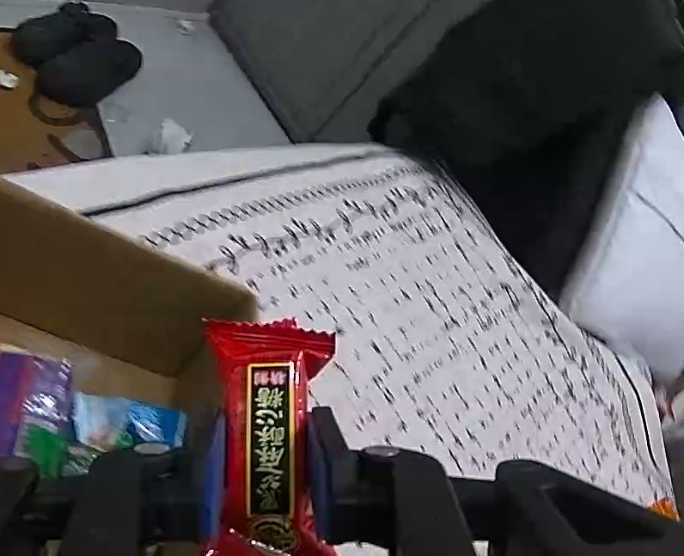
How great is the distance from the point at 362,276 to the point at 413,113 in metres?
0.244

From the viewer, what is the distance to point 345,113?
1410mm

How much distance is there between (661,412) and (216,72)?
1206 mm

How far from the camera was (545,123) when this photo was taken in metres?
0.642

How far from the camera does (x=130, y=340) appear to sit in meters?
0.341

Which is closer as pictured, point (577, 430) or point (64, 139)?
point (577, 430)

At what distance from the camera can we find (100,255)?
297 millimetres

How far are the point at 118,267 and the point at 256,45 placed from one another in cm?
135.8

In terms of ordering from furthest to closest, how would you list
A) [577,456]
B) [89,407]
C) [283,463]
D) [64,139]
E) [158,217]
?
1. [64,139]
2. [577,456]
3. [158,217]
4. [89,407]
5. [283,463]

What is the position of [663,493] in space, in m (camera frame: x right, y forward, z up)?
(0.374, 0.638, -0.244)

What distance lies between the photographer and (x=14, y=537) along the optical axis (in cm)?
7.4

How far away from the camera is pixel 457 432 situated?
496 mm

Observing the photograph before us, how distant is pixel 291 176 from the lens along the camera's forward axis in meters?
0.546

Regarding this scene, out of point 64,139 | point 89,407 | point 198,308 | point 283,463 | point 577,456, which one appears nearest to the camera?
point 283,463

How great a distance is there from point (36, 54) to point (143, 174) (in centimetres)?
81.8

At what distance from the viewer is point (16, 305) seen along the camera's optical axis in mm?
316

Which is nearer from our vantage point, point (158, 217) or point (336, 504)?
point (336, 504)

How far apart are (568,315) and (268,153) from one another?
14.59 inches

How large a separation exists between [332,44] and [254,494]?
1391mm

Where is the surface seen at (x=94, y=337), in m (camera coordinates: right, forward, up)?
(-0.137, 0.337, -0.034)

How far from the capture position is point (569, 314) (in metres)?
0.679

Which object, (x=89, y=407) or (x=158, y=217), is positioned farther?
(x=158, y=217)

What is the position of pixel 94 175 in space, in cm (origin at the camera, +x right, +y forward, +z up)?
(-16.9, 41.3, 7.1)
